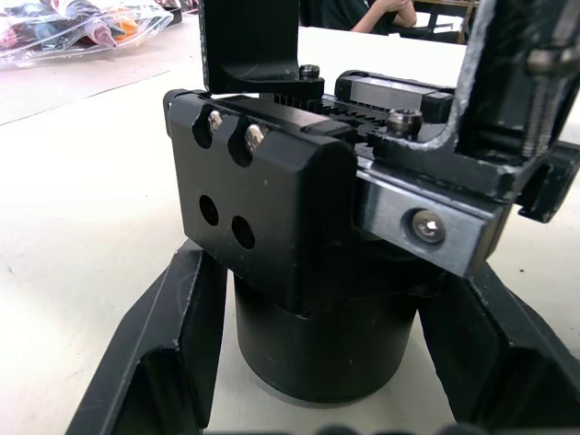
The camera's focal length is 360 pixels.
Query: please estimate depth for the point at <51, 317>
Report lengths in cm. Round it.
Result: around 11 cm
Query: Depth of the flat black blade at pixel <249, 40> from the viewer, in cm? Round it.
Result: around 8 cm
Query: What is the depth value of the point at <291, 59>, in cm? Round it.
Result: around 9 cm
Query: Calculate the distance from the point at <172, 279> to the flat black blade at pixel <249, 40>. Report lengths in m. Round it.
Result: around 0.05 m
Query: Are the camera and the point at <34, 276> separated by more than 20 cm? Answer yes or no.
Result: no
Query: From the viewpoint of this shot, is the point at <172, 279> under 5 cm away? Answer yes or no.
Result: no
